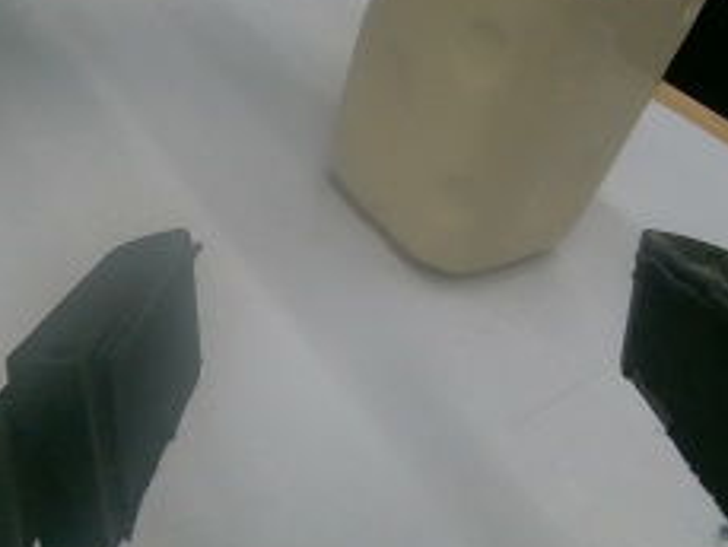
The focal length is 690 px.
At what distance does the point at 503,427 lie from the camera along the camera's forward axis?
0.20m

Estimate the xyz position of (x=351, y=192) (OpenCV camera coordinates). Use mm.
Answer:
(-5, -30, 254)

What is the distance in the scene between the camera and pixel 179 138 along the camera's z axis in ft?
0.87

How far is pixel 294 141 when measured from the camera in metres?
0.28

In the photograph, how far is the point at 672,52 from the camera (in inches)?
8.34

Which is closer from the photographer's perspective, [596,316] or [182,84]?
[596,316]

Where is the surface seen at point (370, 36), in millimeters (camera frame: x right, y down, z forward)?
(2, -77, 222)

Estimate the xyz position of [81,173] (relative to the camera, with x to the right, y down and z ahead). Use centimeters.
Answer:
(-9.7, -3.4, 23.5)

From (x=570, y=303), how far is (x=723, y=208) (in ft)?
0.48

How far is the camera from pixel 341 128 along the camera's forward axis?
0.25m

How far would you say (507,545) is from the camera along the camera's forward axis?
0.565ft

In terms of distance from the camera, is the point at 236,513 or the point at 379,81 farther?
the point at 379,81

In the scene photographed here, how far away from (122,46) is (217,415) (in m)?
0.20

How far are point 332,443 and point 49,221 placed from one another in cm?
11.3

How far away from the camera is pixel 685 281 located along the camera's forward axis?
88 mm

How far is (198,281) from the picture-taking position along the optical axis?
0.694ft

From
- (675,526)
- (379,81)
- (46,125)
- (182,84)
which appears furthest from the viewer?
(182,84)

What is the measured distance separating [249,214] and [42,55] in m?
0.12

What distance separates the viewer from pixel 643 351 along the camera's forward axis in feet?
0.32

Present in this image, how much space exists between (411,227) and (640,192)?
6.17 inches

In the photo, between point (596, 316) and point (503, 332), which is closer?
point (503, 332)

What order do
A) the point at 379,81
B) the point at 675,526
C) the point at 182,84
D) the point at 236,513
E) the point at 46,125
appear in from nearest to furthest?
the point at 236,513 < the point at 675,526 < the point at 379,81 < the point at 46,125 < the point at 182,84

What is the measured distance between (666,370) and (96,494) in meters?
0.07
